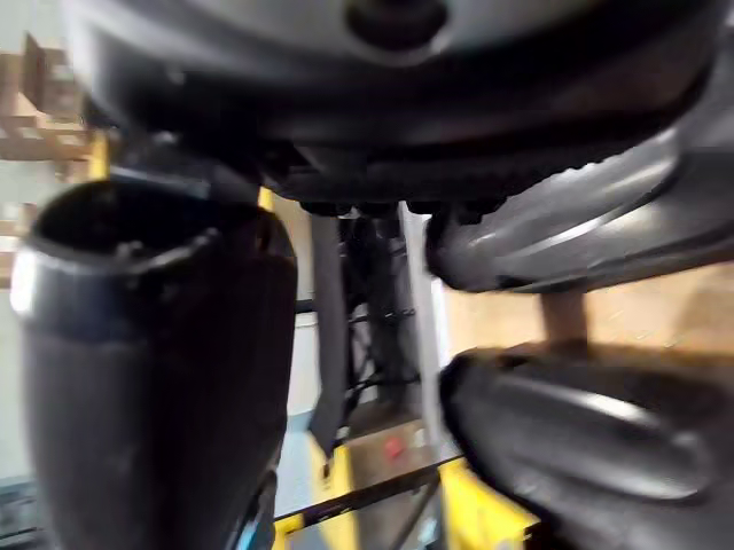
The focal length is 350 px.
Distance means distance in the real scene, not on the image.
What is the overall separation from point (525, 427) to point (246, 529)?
253mm

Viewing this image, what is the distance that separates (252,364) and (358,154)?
41 mm

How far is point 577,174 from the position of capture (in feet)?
0.677

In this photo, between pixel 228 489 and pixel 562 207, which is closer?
pixel 228 489

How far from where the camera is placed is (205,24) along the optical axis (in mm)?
40

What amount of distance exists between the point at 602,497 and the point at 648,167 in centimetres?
19.8

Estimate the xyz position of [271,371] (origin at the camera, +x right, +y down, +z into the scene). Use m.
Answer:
(-0.020, 0.017, 0.066)

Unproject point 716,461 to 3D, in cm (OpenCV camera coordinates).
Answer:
(16.3, 8.5, 16.3)

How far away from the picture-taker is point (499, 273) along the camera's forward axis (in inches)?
11.33

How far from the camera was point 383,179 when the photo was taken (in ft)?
0.214

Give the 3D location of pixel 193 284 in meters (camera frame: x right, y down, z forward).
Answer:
(-0.024, 0.000, 0.047)

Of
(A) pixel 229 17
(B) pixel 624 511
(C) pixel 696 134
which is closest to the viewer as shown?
(A) pixel 229 17

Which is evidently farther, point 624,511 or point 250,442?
point 624,511

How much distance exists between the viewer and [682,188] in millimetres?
165

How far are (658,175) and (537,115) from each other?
0.169m

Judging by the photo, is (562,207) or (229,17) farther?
(562,207)

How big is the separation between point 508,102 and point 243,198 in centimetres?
4.5

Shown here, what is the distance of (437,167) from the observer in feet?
0.206

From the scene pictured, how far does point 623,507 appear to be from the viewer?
0.207 m

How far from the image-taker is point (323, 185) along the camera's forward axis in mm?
65

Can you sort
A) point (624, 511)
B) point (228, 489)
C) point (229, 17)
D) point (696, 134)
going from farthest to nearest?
point (624, 511), point (696, 134), point (228, 489), point (229, 17)

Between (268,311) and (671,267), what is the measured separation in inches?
8.86

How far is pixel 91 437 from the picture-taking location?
42mm
